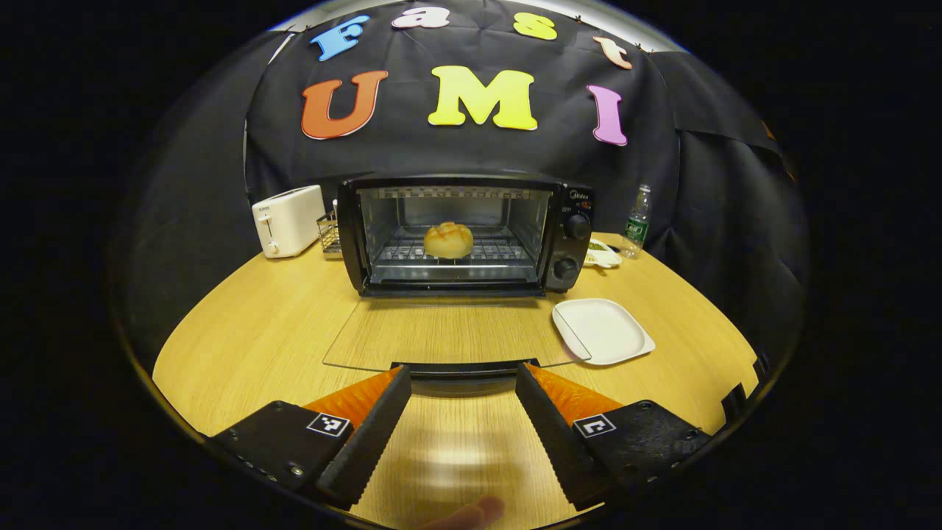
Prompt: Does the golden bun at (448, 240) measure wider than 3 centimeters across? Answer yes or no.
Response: yes

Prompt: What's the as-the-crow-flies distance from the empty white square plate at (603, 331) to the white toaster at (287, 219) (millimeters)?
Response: roughly 610 millimeters

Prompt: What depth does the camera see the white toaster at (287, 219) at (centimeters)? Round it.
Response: roughly 38 centimeters

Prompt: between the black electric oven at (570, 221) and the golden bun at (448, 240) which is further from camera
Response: the golden bun

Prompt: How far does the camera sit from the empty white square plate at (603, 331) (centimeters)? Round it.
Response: roughly 27 centimeters

